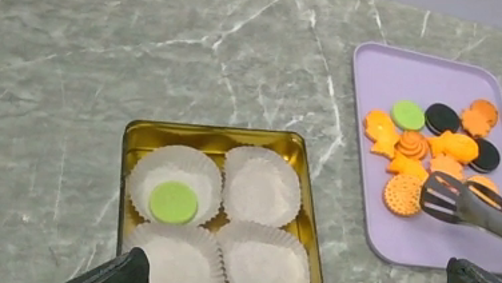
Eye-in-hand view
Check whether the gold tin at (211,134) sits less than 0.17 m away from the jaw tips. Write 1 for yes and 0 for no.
0
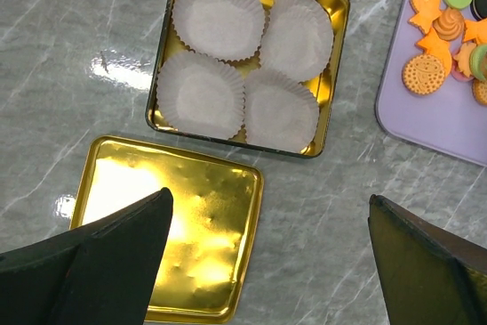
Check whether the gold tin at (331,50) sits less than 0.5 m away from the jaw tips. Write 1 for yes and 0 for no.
1
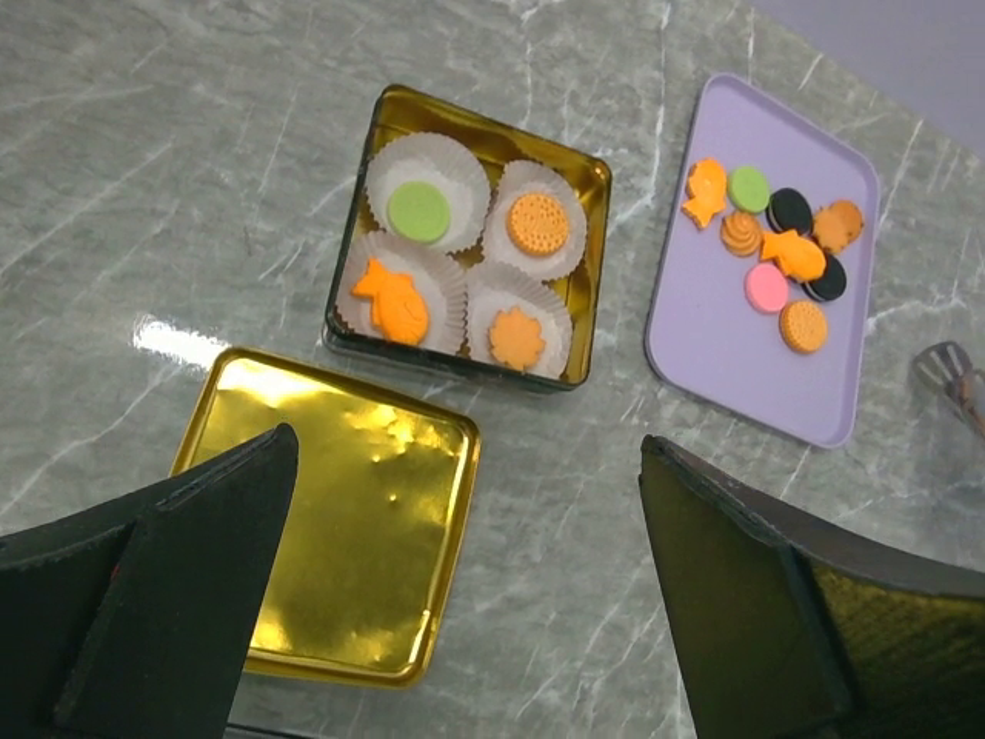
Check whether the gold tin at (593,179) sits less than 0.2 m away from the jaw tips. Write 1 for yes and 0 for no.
0
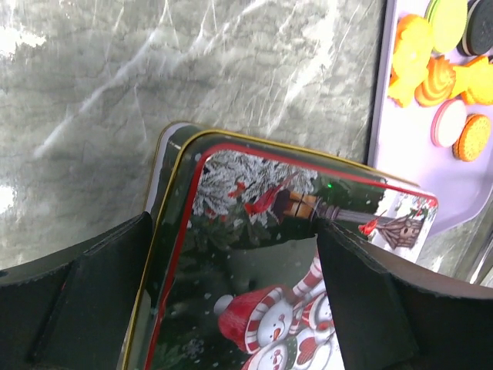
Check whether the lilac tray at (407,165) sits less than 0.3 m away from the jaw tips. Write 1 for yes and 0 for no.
1
